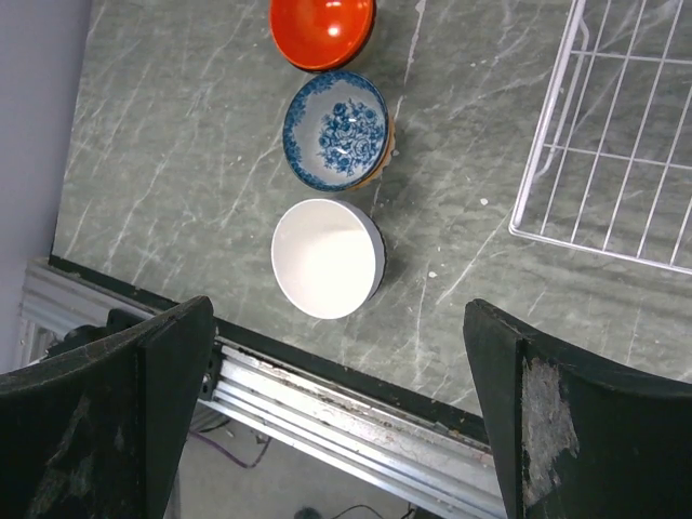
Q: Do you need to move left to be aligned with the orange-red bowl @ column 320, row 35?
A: yes
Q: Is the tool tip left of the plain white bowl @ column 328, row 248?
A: no
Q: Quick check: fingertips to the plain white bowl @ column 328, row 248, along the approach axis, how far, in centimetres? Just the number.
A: 21.6
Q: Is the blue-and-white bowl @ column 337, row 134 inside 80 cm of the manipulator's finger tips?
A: yes
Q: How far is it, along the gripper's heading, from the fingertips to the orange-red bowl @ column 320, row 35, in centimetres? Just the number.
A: 38.4
